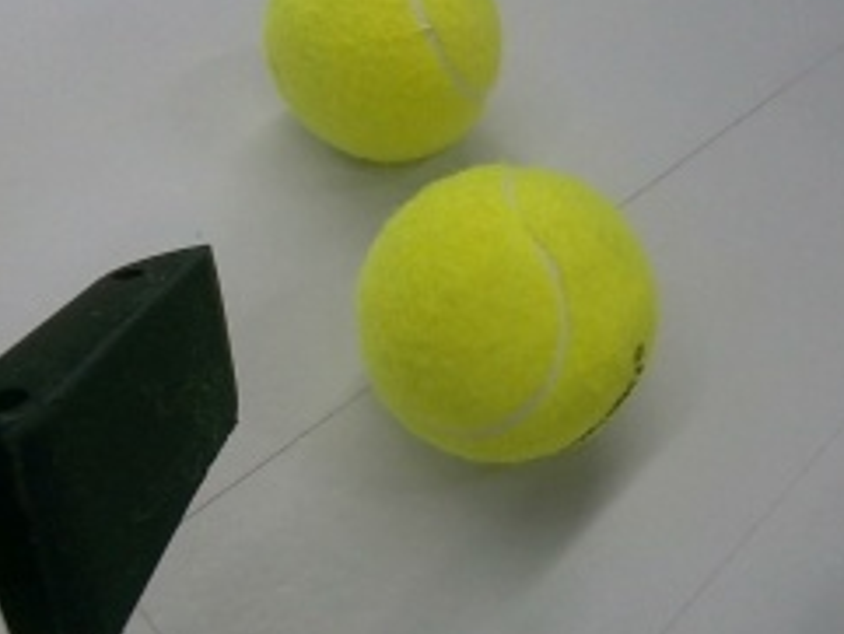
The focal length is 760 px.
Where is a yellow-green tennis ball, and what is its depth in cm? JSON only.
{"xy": [383, 15], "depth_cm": 18.7}
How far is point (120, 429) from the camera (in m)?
0.073
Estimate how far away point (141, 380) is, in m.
0.077
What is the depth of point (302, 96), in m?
0.203
